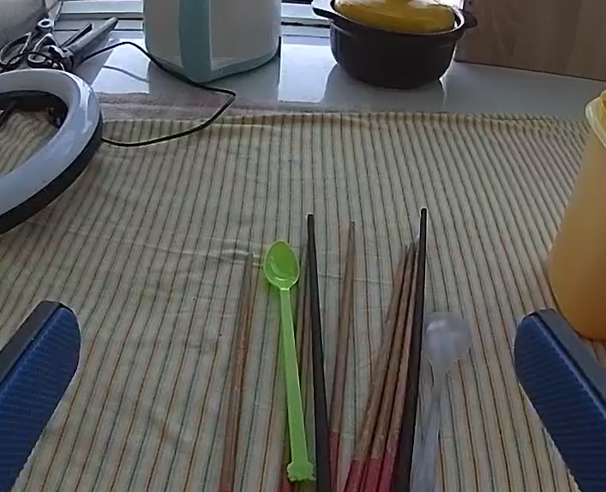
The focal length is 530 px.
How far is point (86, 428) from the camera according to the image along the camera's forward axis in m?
0.265

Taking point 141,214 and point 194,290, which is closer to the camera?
point 194,290

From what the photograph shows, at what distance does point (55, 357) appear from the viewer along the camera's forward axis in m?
0.096

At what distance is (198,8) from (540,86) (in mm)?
454

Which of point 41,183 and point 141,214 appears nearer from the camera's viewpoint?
point 41,183

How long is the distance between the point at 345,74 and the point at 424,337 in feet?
1.257

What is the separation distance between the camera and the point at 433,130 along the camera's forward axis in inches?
20.19

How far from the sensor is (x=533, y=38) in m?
0.637

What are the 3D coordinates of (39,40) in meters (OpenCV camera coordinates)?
(-0.360, -0.267, 0.612)

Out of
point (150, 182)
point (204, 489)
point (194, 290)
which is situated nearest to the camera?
point (204, 489)

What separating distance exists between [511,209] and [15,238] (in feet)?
1.320

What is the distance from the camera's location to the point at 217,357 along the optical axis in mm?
311

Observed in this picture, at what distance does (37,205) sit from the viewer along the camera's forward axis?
35.2cm

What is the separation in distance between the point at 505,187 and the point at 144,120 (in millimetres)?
342

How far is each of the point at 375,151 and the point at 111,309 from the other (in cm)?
27.6

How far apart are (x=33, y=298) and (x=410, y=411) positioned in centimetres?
24.9

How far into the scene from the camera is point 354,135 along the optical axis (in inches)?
19.58

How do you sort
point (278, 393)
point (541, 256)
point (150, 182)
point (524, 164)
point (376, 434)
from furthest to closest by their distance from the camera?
1. point (524, 164)
2. point (150, 182)
3. point (541, 256)
4. point (278, 393)
5. point (376, 434)

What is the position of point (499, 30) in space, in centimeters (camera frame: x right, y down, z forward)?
(26.7, -28.1, 63.2)

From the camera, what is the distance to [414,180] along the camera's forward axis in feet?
1.475

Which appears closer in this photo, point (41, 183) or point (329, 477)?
point (329, 477)

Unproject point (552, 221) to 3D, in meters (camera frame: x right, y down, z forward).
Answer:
(0.214, -0.015, 0.420)

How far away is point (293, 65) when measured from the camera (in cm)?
61.5
